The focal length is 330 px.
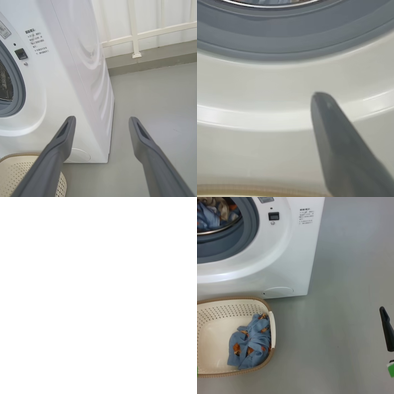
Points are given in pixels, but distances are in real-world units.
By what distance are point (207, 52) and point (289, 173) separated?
0.19 m

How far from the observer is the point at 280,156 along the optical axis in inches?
14.94

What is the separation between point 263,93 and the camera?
12.97 inches

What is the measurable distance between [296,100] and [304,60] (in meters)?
0.05

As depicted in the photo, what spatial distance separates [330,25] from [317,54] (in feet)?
0.09

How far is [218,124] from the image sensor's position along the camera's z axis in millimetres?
336

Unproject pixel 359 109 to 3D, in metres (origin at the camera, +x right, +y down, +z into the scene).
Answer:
(0.063, 0.010, 0.348)

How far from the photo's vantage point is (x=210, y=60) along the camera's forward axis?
292 mm

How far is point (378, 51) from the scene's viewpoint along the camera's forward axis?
1.028ft

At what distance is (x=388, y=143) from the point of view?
378 millimetres

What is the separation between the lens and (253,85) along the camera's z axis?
0.32 metres

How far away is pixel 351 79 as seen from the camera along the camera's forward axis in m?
0.33

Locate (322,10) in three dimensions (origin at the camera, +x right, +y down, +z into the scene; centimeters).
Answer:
(2.6, -8.5, 31.6)

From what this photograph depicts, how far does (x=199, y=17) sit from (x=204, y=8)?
0.83 inches

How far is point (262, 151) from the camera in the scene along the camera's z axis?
369 mm

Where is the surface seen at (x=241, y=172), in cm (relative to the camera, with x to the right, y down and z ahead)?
(-6.3, 8.5, 39.6)
